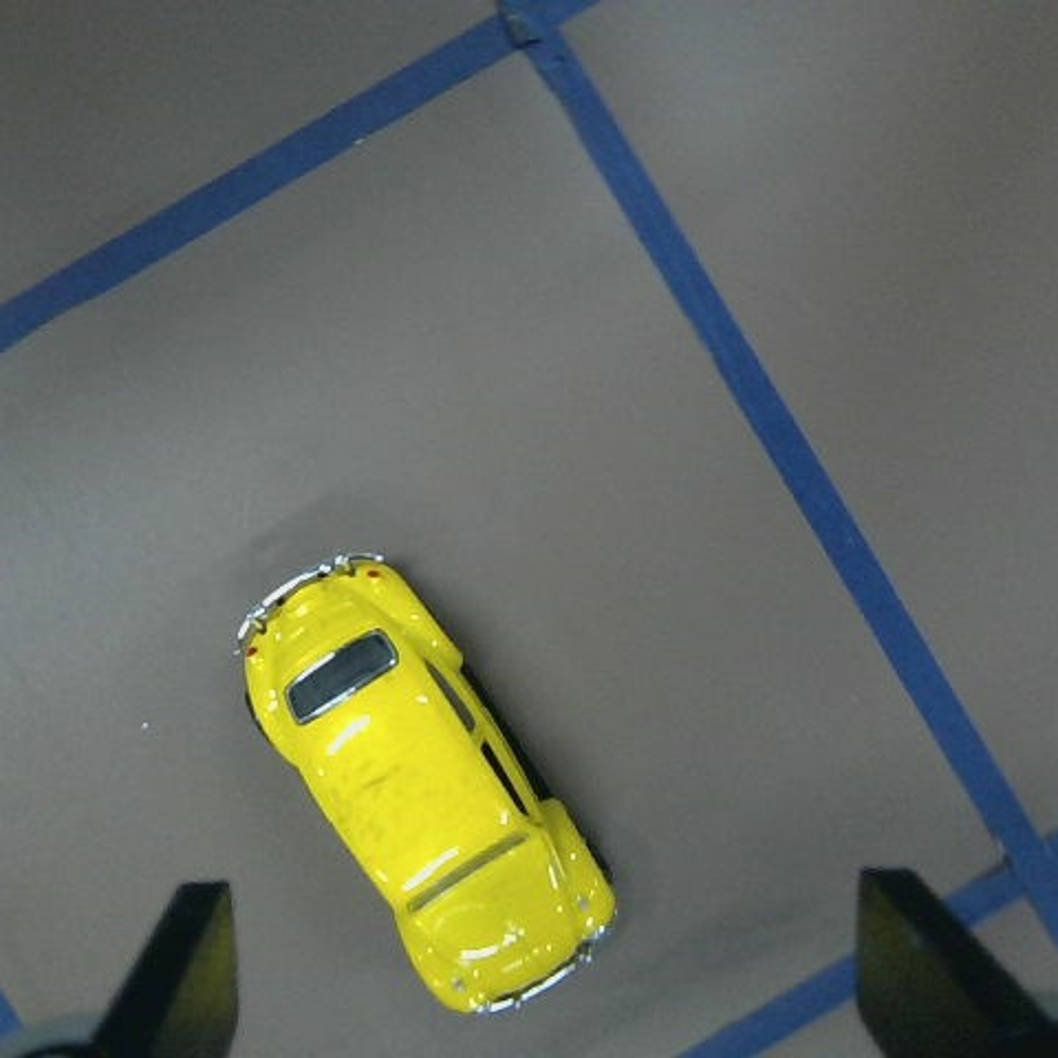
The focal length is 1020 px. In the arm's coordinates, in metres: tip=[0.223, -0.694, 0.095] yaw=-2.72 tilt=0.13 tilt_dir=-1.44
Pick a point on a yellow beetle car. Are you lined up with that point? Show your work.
Yellow beetle car: at (362, 693)
Going straight down, the gripper lands at: (508, 805)
Gap right in the picture ≈ -0.031 m
Gap up in the picture ≈ 0.025 m
Picture right, in the arm's axes = (cos(yaw), sin(yaw)) = (cos(-2.72), sin(-2.72)) = (-0.912, -0.409)
Picture up, in the arm's axes = (-sin(yaw), cos(yaw)) = (0.409, -0.912)
Move = gap right · picture right + gap up · picture up = -0.031 · (-0.912, -0.409) + 0.025 · (0.409, -0.912) = (0.038, -0.010) m
Target = tip + move = (0.223, -0.694) + (0.038, -0.010) = (0.261, -0.704) m
Length of the move = √(0.038² + (-0.010)²) = 0.039 m
Lined up (within 0.02 m)? 0.039 ≥ 0.02, so no
